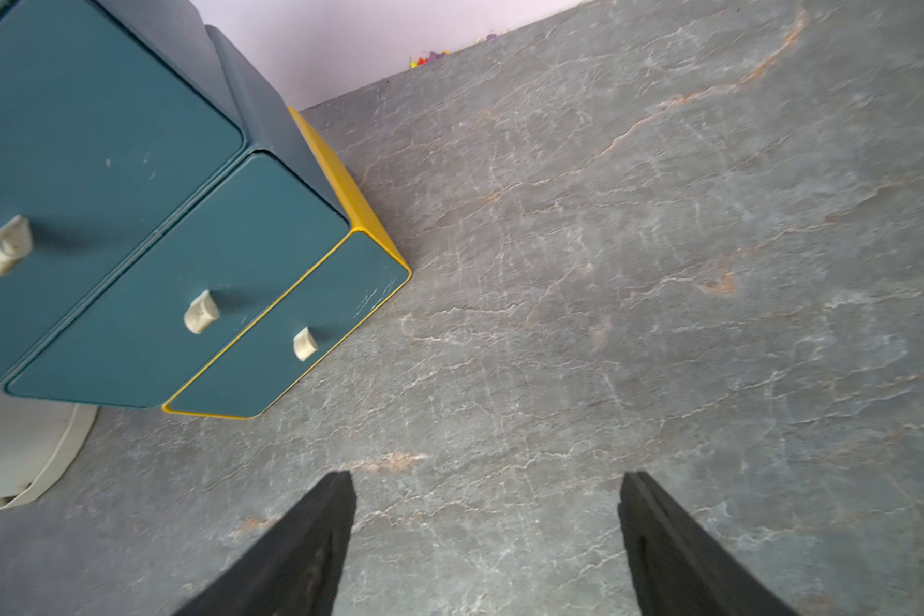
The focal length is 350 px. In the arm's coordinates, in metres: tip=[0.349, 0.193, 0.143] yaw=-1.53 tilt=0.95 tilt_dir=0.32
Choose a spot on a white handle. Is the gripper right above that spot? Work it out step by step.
White handle: at (202, 314)
Spot straight below the gripper: (562, 484)
Gap right in the picture ≈ -0.174 m
Gap up in the picture ≈ 0.078 m
Picture right, in the arm's axes = (cos(yaw), sin(yaw)) = (cos(-1.53), sin(-1.53)) = (0.041, -0.999)
Picture up, in the arm's axes = (-sin(yaw), cos(yaw)) = (0.999, 0.041)
Move = gap right × picture right + gap up × picture up = -0.174 × (0.041, -0.999) + 0.078 × (0.999, 0.041) = (0.071, 0.177) m
New position = tip + move = (0.349, 0.193) + (0.071, 0.177) = (0.420, 0.370) m
Distance to move = √(0.071² + 0.177²) = 0.191 m
Lined up (within 0.02 m)? 0.191 ≥ 0.02, so no
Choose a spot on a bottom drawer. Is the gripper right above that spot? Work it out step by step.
Bottom drawer: at (357, 276)
Spot straight below the gripper: (562, 484)
Gap right in the picture ≈ -0.135 m
Gap up in the picture ≈ 0.130 m
Picture right, in the arm's axes = (cos(yaw), sin(yaw)) = (cos(-1.53), sin(-1.53)) = (0.041, -0.999)
Picture up, in the arm's axes = (-sin(yaw), cos(yaw)) = (0.999, 0.041)
Move = gap right × picture right + gap up × picture up = -0.135 × (0.041, -0.999) + 0.130 × (0.999, 0.041) = (0.124, 0.140) m
New position = tip + move = (0.349, 0.193) + (0.124, 0.140) = (0.473, 0.333) m
Distance to move = √(0.124² + 0.140²) = 0.187 m
Lined up (within 0.02 m)? 0.187 ≥ 0.02, so no
